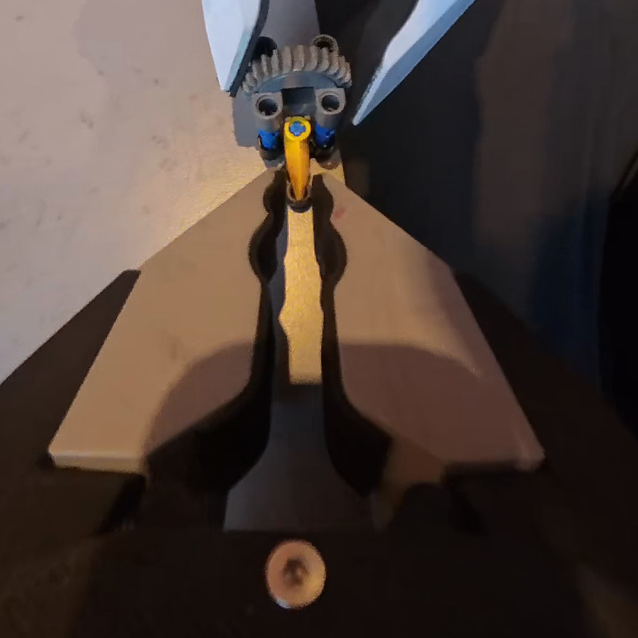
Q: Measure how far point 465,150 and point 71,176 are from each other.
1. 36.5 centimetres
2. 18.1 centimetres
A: 2
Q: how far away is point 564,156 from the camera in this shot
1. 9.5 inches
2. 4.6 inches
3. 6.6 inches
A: 1
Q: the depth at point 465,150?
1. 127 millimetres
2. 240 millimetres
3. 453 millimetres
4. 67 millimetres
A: 2
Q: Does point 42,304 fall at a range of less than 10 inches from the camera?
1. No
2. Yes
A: 2
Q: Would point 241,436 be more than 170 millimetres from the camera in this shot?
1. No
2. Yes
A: 1
